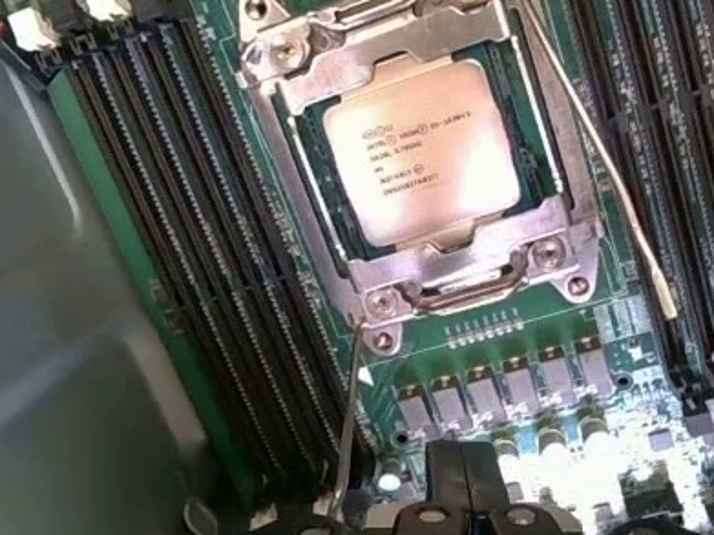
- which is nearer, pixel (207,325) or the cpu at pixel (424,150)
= cpu at pixel (424,150)
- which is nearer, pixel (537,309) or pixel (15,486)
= pixel (15,486)
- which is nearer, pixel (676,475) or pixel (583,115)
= pixel (583,115)
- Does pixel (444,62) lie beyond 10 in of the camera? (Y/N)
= N
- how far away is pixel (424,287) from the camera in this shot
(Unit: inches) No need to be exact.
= 8
